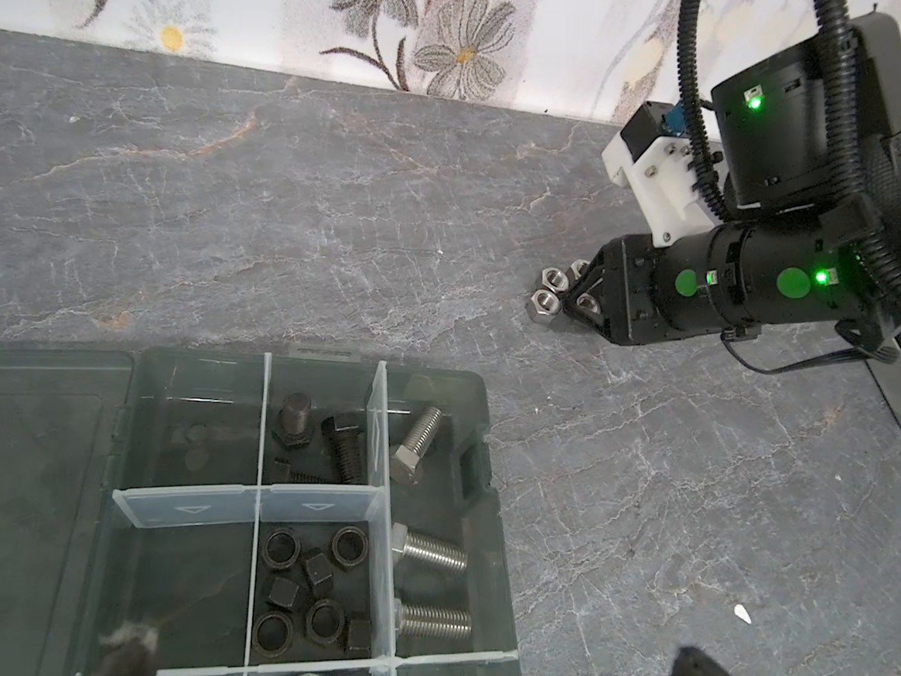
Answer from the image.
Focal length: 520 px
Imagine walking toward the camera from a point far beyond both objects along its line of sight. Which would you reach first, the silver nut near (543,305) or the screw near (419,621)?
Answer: The silver nut
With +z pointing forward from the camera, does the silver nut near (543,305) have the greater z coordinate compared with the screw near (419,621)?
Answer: Yes
